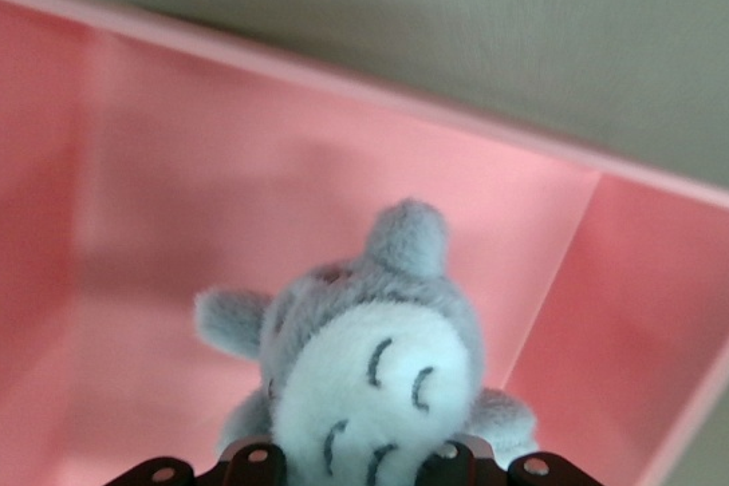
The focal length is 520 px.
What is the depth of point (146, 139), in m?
0.21
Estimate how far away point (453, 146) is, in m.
0.22
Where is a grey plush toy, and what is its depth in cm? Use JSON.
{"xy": [370, 350], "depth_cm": 11.5}
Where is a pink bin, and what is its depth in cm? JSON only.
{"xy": [156, 159], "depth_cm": 21.9}
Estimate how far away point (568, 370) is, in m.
0.23
